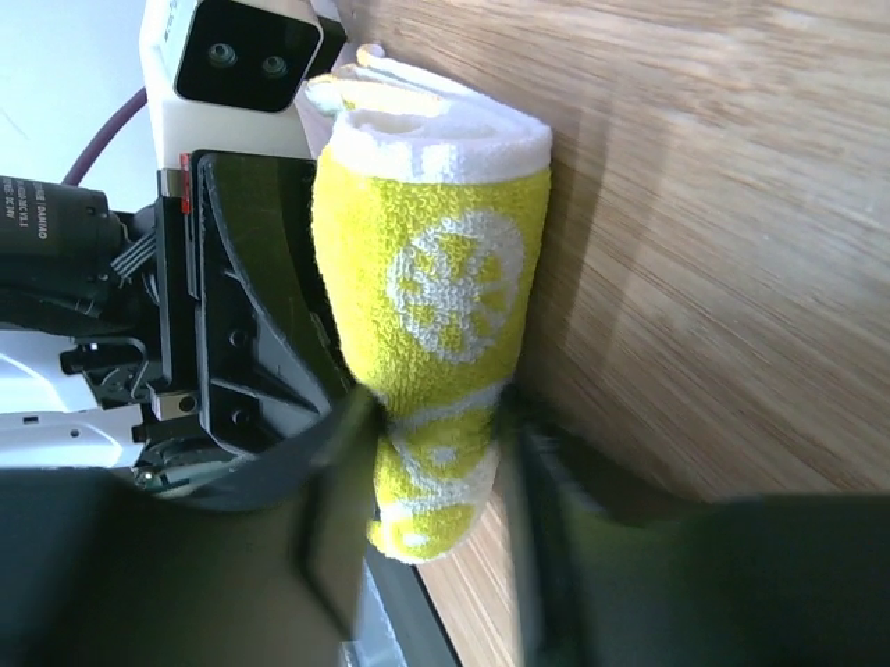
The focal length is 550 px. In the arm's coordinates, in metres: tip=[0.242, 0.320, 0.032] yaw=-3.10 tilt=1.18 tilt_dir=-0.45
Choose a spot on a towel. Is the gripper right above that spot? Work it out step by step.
Towel: at (434, 177)
Spot straight below the gripper: (504, 382)
Gap right in the image ≈ 0.023 m, after correcting for the viewing angle (in raw pixels, the point is left of the landing spot)
Gap up in the image ≈ 0.063 m
Image right, in the arm's axes = (cos(yaw), sin(yaw)) = (cos(-3.10), sin(-3.10)) = (-0.999, -0.042)
Image up, in the arm's axes = (-sin(yaw), cos(yaw)) = (0.042, -0.999)
Move = gap right · image right + gap up · image up = 0.023 · (-0.999, -0.042) + 0.063 · (0.042, -0.999) = (-0.020, -0.064) m
Target = tip + move = (0.242, 0.320) + (-0.020, -0.064) = (0.222, 0.256) m
Distance to move = √((-0.020)² + (-0.064)²) = 0.067 m
Lined up (within 0.02 m)? 0.067 ≥ 0.02, so no
